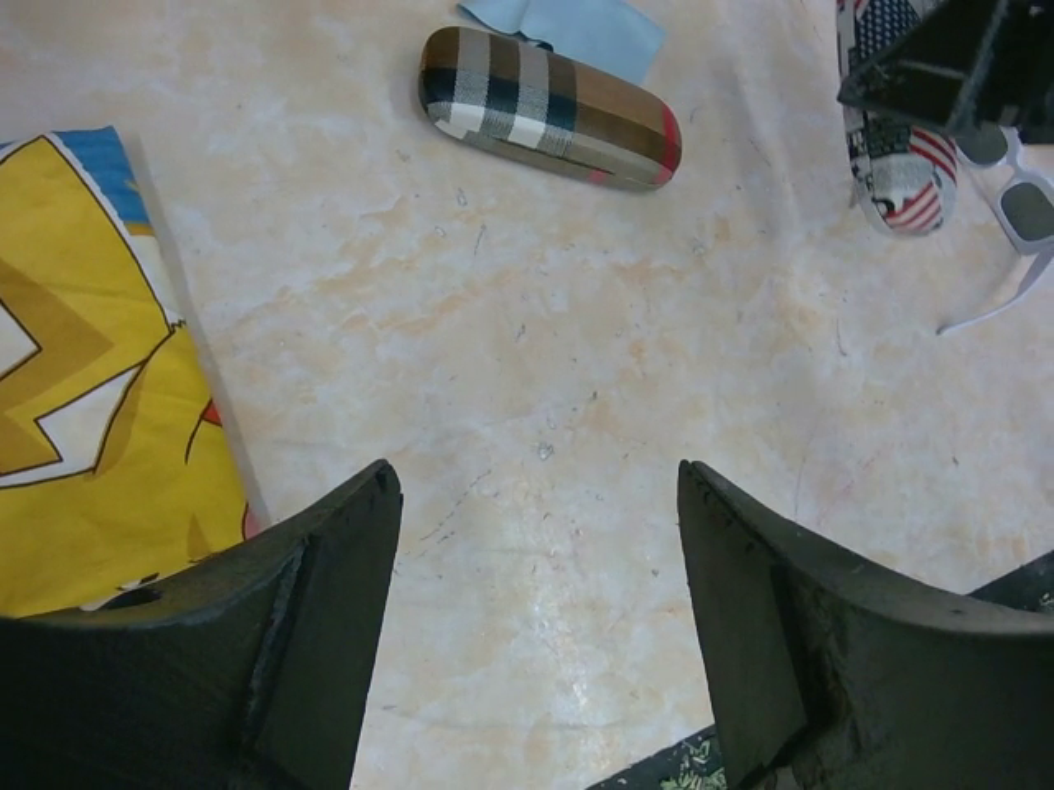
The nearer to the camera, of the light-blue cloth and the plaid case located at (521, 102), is the plaid case.
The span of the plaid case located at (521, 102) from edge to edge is 6.1 centimetres.
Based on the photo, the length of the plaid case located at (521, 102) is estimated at 15.4 centimetres.
